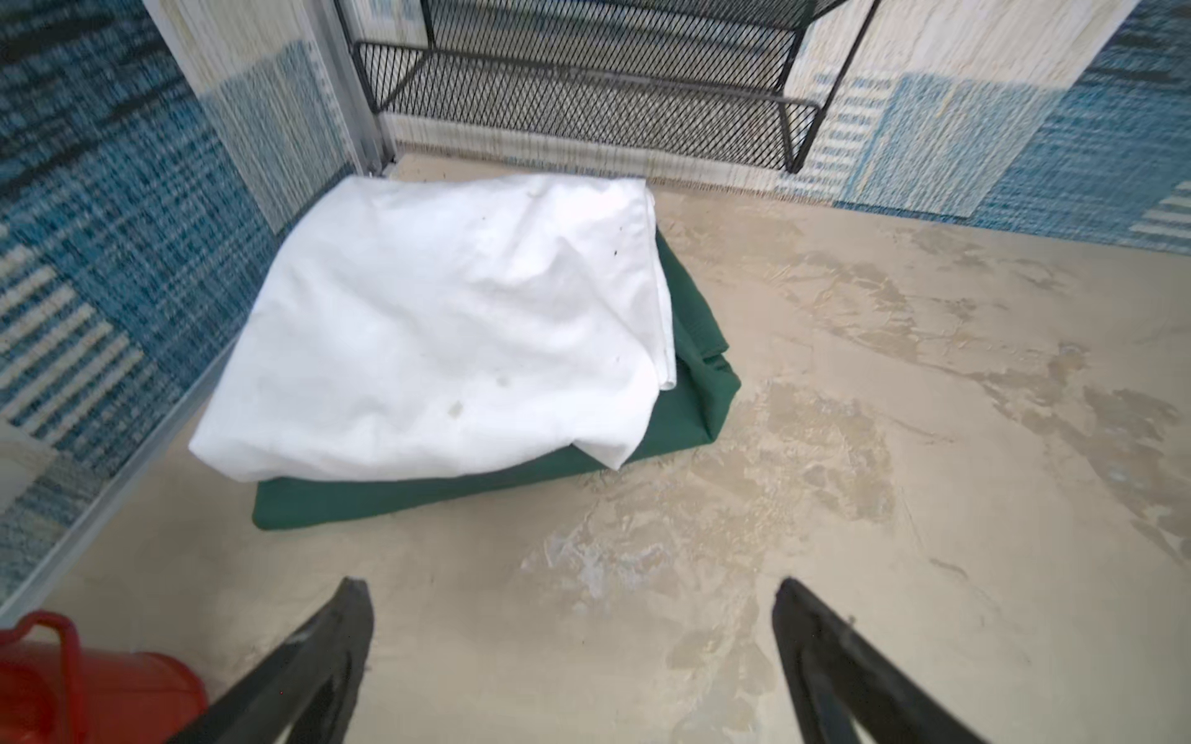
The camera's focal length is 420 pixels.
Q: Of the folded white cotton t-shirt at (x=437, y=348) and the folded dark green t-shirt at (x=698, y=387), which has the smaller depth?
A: folded white cotton t-shirt
